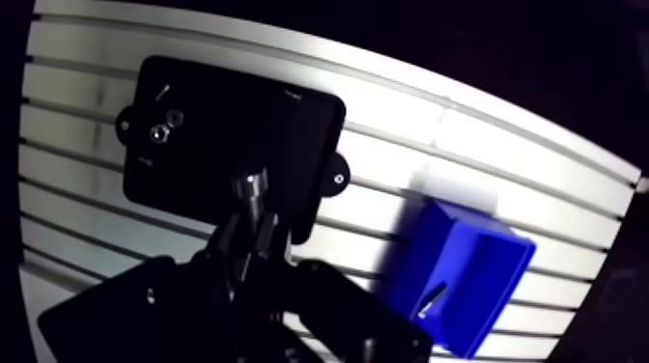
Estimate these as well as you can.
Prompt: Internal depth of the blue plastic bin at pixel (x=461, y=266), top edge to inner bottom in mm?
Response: 73

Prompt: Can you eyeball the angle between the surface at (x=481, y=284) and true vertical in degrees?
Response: 4

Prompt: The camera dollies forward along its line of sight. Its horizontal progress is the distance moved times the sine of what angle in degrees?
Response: 17

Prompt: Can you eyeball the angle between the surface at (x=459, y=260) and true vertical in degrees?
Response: 89

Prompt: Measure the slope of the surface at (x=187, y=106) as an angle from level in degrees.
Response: 2

